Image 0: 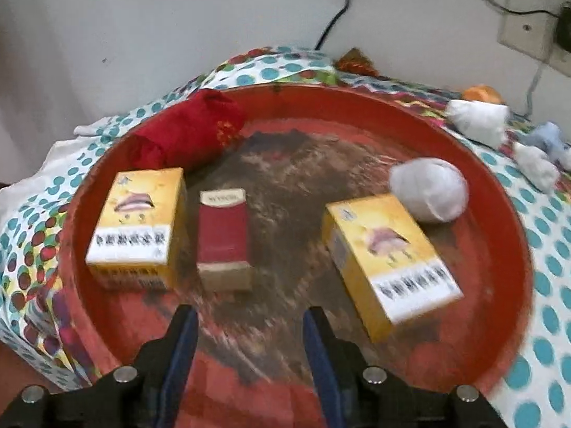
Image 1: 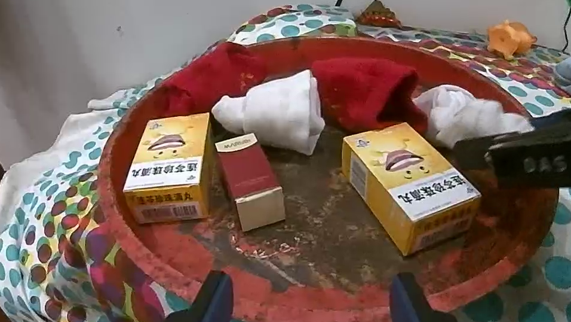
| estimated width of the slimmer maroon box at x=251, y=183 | 29mm |
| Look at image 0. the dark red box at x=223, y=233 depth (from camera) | 184mm |
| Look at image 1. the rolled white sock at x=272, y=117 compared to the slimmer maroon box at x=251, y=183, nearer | the slimmer maroon box |
